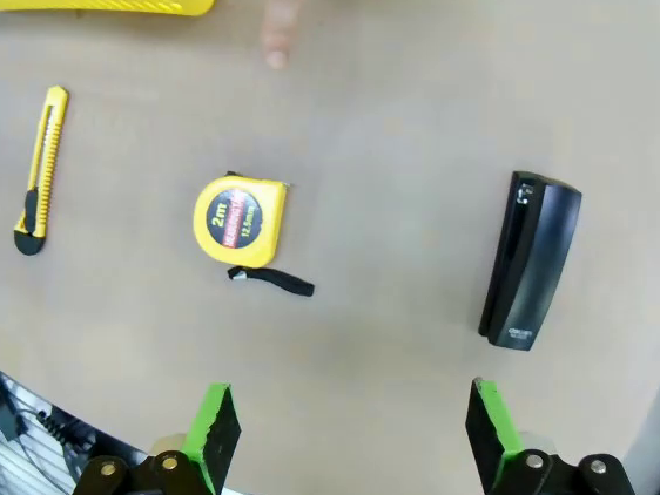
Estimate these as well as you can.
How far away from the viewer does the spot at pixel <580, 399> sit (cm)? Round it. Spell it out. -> twenty-nine centimetres
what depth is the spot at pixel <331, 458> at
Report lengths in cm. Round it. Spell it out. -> thirty-one centimetres
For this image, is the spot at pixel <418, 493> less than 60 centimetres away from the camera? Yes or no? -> yes
